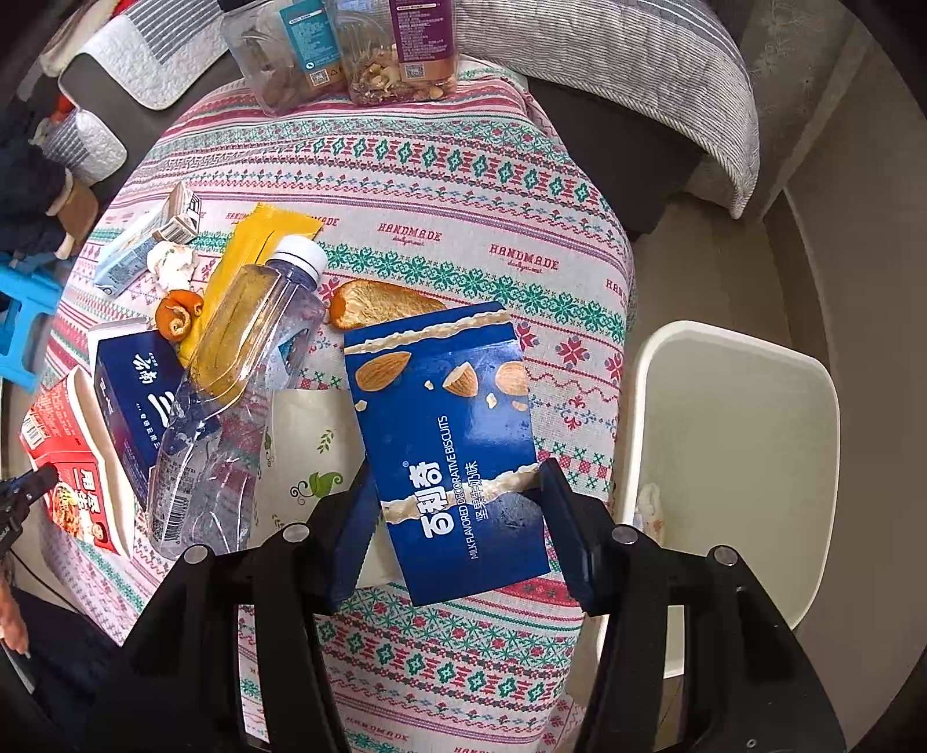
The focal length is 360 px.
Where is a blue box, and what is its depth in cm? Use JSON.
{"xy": [439, 385], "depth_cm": 10.7}
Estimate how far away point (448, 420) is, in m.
0.108
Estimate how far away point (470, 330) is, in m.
0.111
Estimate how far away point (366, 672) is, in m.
0.151
